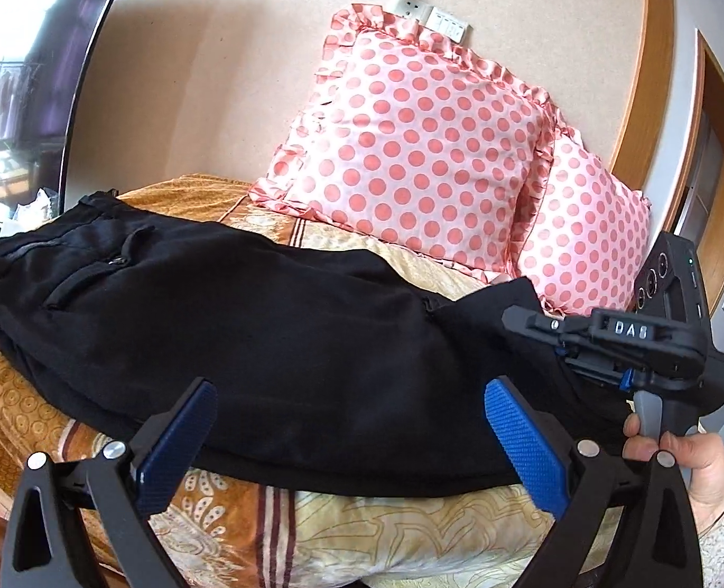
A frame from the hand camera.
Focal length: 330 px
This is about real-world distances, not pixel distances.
The direct distance between the point at x=113, y=376 and the point at x=378, y=233 works out to 47.0 cm.
Given the point at x=378, y=233 and the point at x=428, y=434, the farther one from the lens is the point at x=378, y=233.
The distance from the camera to the point at x=115, y=193 is 56.2 cm.
From the lens, the point at x=113, y=376 is about 11.0 cm away.
Between the point at x=249, y=309 and the point at x=492, y=451, the more distant from the lens is the point at x=249, y=309.
The point at x=482, y=502 is at a depth of 14.8 cm.
